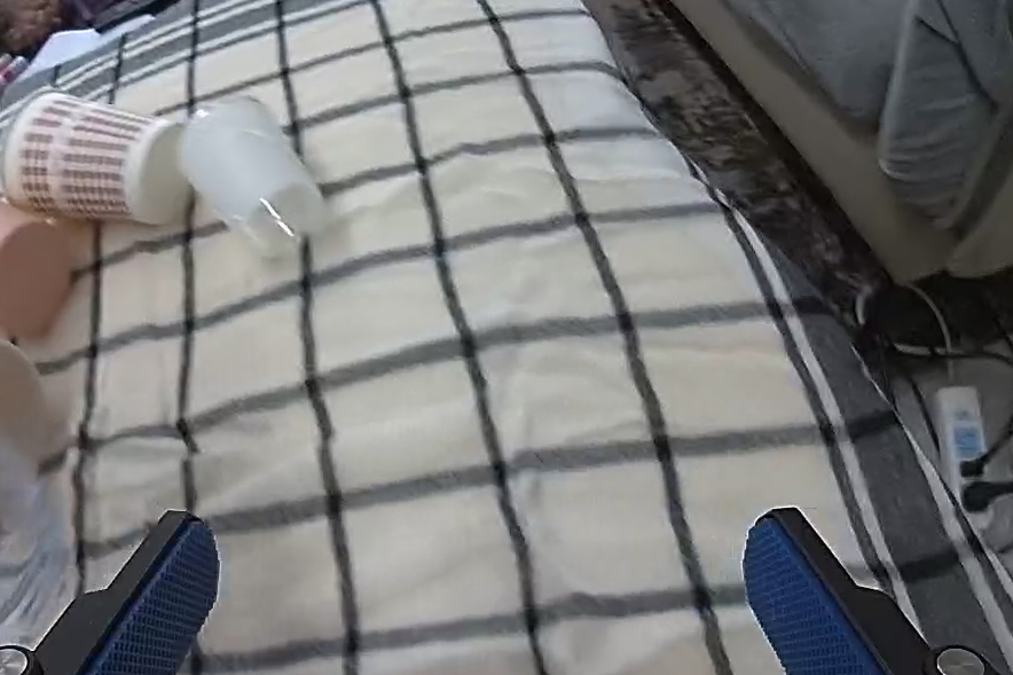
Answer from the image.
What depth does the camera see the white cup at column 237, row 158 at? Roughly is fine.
around 28cm
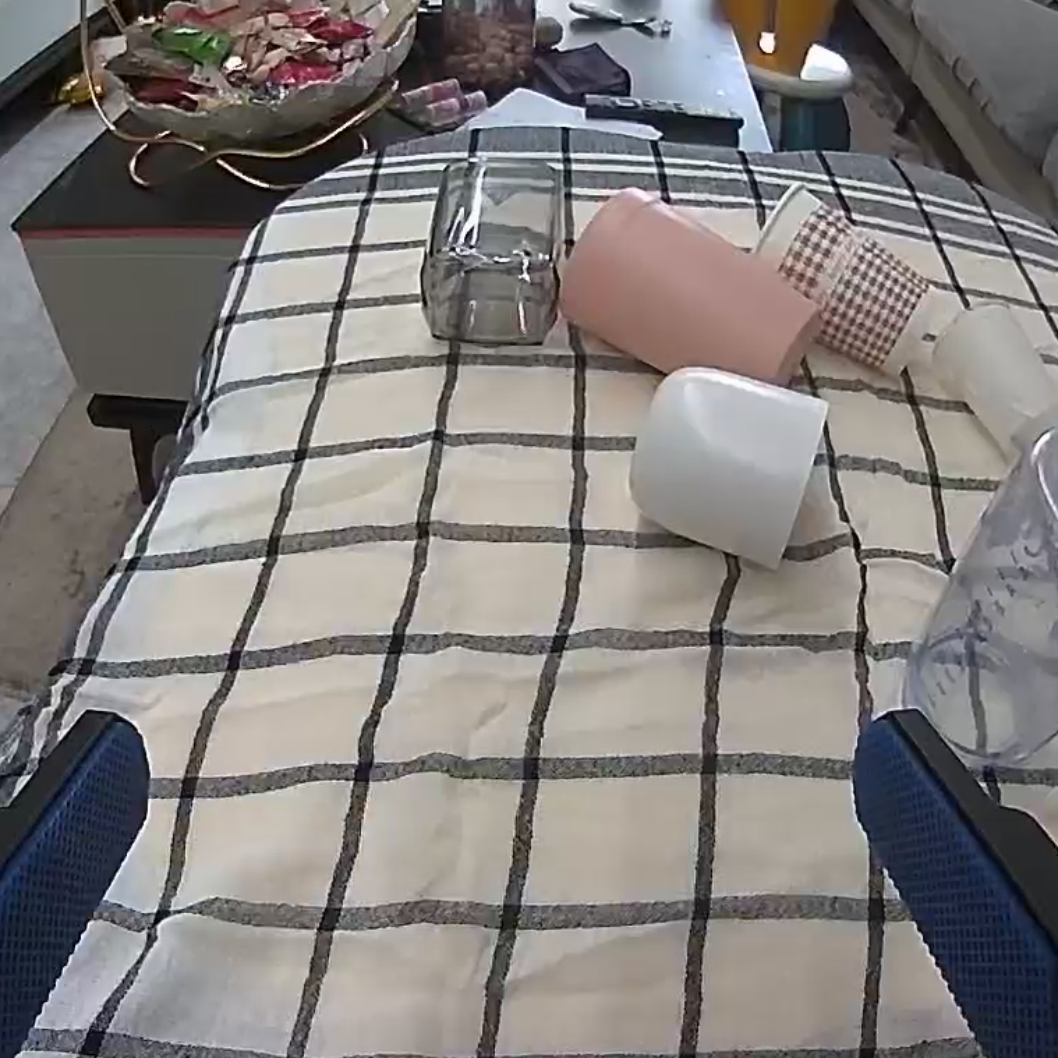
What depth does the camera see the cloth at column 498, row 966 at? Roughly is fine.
around 23cm
